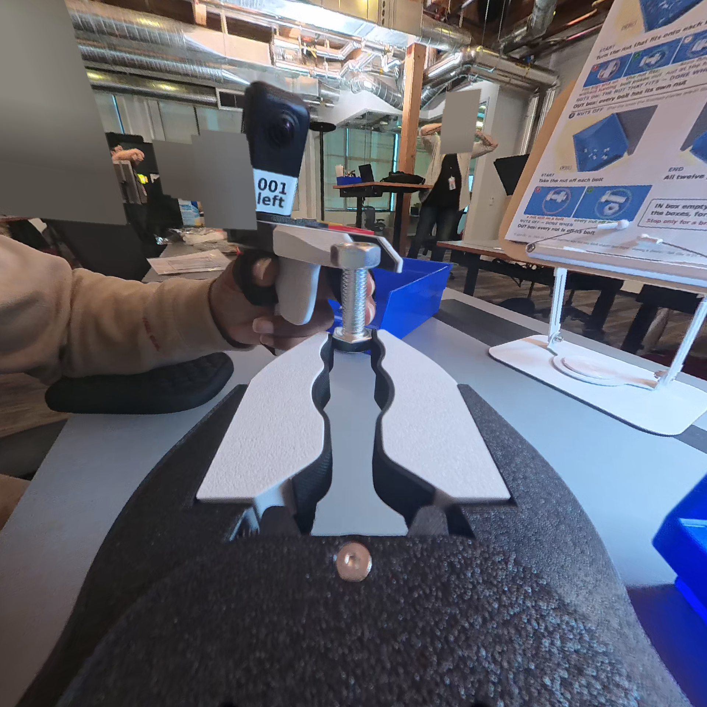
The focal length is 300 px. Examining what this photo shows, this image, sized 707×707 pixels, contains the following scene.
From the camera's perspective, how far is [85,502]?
0.724 feet

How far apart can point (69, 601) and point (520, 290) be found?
4606 millimetres

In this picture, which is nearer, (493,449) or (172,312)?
(493,449)

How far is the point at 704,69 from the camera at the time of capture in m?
0.288

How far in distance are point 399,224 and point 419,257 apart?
2.681 feet

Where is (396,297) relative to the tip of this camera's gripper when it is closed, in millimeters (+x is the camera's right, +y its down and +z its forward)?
(60, -70, 266)

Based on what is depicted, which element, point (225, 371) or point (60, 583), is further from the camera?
point (225, 371)

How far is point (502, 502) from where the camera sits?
0.063 m

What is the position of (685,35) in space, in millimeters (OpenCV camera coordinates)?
(337, -322, 301)

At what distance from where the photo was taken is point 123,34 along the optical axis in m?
3.799

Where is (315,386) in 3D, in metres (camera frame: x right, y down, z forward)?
(-0.012, 0.010, 0.095)

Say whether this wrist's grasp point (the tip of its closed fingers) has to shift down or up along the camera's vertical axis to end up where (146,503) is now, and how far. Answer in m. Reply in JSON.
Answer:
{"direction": "down", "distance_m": 0.039}

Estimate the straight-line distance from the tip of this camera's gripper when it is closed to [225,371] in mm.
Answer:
281

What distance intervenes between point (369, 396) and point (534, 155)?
0.407 meters

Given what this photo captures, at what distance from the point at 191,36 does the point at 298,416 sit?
19.923 ft

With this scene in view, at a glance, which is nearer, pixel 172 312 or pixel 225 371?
pixel 172 312

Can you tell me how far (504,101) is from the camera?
170.35 inches

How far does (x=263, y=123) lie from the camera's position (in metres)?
0.203

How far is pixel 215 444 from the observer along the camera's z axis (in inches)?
2.95

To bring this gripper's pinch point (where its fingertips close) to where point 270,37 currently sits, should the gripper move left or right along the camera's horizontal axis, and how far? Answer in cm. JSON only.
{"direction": "left", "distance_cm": 115.9}

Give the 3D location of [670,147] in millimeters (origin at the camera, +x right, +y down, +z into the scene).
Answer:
(324, -210, 303)

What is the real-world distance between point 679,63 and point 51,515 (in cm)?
69.1

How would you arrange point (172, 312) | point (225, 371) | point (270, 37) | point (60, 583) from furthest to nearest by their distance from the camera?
point (270, 37) > point (225, 371) > point (172, 312) > point (60, 583)

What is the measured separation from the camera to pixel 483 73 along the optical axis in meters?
3.690

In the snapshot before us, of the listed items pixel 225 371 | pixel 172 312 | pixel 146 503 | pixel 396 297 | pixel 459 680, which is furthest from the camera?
pixel 396 297

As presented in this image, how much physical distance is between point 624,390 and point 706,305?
0.400 feet

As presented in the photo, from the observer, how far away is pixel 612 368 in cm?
41.3
